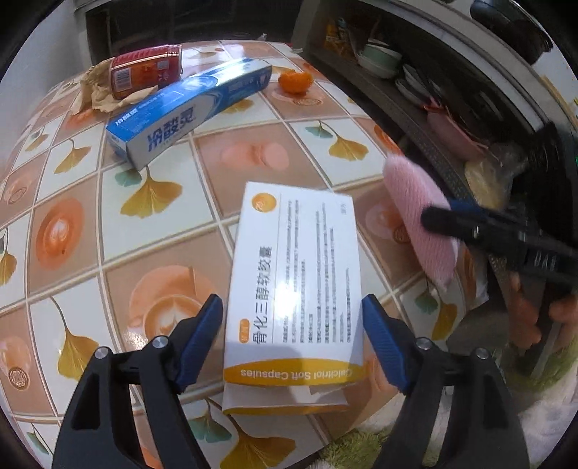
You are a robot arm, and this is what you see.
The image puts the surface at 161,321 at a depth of 0.116 meters.
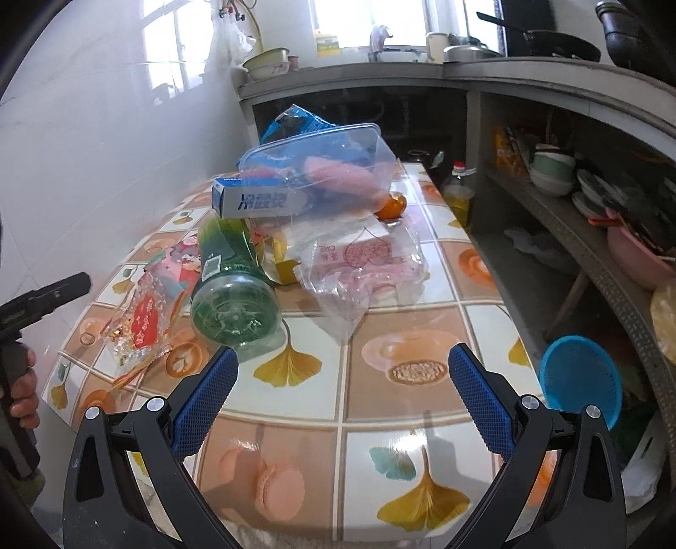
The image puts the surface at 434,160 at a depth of 1.188 meters.
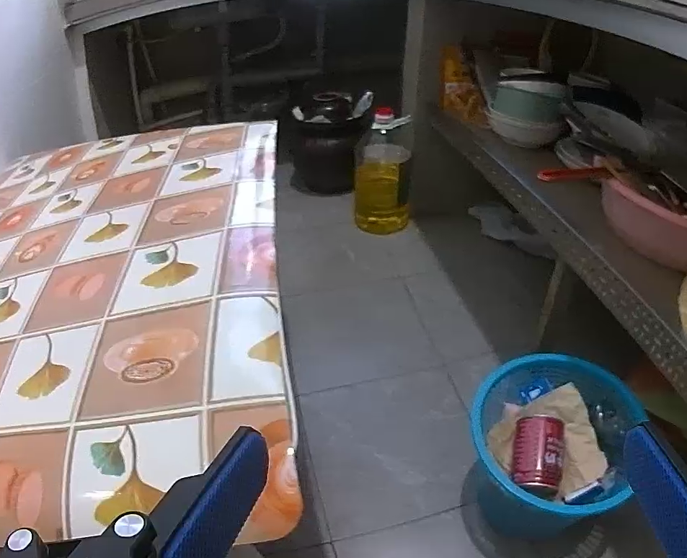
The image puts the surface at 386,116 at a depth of 1.098 meters.
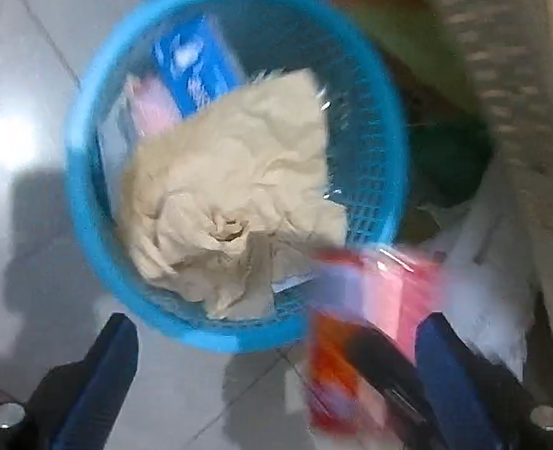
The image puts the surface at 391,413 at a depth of 0.179 meters.
